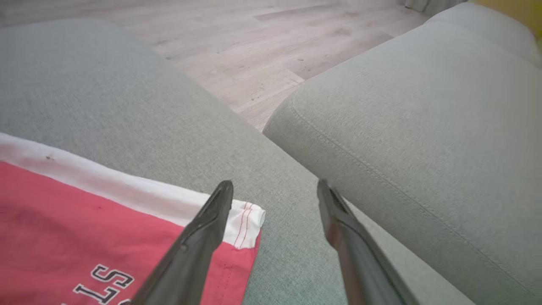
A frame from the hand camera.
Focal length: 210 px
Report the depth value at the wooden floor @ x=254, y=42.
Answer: Its depth is about 47.3 inches.
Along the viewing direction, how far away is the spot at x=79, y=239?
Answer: The camera is 5.0 inches from the spot at x=79, y=239.
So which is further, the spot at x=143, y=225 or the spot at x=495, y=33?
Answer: Probably the spot at x=495, y=33.
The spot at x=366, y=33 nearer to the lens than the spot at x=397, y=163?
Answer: No.
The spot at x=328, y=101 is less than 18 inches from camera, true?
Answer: Yes.
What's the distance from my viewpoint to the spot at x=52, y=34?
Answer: About 12.6 inches from the camera.
